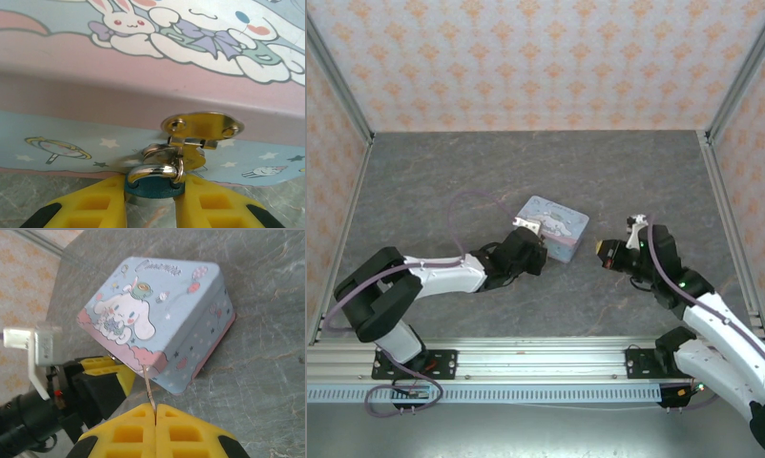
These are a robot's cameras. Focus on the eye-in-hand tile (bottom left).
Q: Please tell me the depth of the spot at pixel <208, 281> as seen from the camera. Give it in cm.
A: 17.9cm
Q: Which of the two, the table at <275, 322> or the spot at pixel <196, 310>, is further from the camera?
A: the table at <275, 322>
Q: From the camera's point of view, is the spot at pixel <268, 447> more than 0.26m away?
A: no
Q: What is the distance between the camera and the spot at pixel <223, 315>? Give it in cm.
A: 21.0cm
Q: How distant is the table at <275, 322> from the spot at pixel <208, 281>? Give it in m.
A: 0.090m
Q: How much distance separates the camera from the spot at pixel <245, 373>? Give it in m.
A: 0.213m
